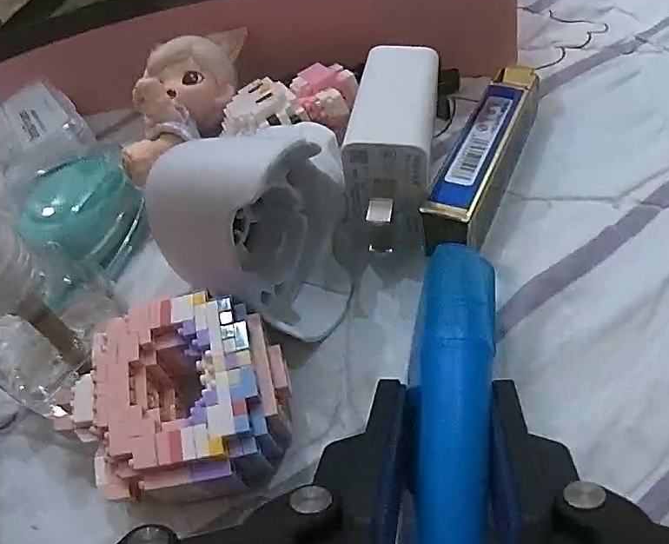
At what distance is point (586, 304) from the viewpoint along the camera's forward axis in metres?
0.129

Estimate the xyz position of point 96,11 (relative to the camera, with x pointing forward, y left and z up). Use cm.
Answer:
(20.9, 11.5, 11.6)

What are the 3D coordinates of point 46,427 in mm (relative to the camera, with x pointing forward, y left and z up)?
(144, 91, -47)

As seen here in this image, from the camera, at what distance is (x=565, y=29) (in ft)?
0.699

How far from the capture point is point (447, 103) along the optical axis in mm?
189

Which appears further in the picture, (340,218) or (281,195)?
(340,218)

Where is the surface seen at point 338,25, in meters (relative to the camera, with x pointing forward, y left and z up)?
(0.197, 0.002, 0.097)

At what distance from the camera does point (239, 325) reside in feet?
0.413

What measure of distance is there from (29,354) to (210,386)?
9.0 centimetres

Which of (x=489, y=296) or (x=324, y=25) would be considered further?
(x=324, y=25)

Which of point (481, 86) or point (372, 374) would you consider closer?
point (372, 374)

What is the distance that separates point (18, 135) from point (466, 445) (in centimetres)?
21.7

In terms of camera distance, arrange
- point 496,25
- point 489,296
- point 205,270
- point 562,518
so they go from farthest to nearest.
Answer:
1. point 496,25
2. point 205,270
3. point 489,296
4. point 562,518

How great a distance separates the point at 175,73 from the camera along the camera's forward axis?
0.635ft

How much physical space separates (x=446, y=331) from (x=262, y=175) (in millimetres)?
52

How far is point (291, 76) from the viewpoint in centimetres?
21.9

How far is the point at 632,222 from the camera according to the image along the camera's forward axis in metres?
0.141

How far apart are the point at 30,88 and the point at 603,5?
291 millimetres

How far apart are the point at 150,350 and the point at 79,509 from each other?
0.052 m

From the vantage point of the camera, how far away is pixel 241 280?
5.25 inches

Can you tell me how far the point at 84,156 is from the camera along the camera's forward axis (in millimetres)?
190

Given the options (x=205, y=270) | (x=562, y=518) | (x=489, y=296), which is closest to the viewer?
(x=562, y=518)

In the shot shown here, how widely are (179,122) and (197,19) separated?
56 mm
